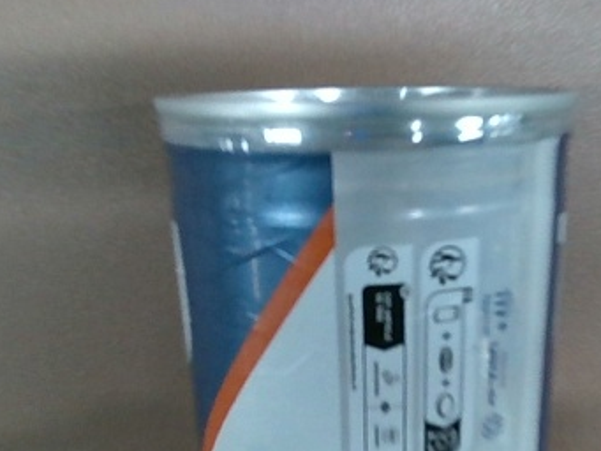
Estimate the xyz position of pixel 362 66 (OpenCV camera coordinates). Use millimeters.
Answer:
(14, -34, 152)

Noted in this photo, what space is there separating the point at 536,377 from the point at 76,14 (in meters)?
0.122

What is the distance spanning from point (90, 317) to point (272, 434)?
8.3cm

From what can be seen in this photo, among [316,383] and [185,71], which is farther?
[185,71]

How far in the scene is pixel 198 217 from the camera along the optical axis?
11.1 cm

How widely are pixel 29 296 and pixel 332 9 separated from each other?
0.100 m

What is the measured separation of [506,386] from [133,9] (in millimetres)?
110

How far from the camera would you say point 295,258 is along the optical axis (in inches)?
3.99

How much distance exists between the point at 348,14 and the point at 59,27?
0.205 ft

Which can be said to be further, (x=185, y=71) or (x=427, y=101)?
(x=185, y=71)

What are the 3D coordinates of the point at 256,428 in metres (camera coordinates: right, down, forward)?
(-0.007, 0.033, 0.109)

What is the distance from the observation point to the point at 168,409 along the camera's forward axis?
0.586 ft

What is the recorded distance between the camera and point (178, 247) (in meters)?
0.122

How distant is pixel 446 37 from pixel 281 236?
0.233ft

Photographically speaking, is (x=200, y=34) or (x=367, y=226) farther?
(x=200, y=34)

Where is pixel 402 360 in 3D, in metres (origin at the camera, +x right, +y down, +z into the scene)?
(0.016, 0.021, 0.102)

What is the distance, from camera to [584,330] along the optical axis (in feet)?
0.520

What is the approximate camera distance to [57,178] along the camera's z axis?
167 millimetres

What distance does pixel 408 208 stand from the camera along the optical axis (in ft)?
0.322

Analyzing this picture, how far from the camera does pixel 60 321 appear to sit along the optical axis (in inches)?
6.95

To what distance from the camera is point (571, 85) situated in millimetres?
146
